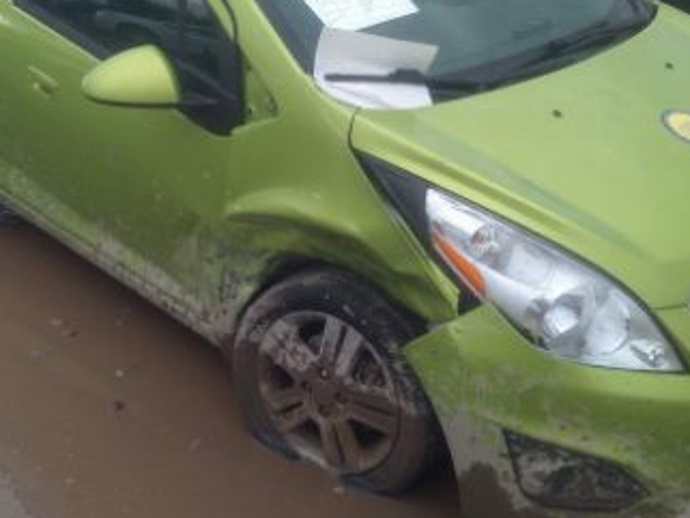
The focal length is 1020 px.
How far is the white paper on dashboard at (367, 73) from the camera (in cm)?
265.8
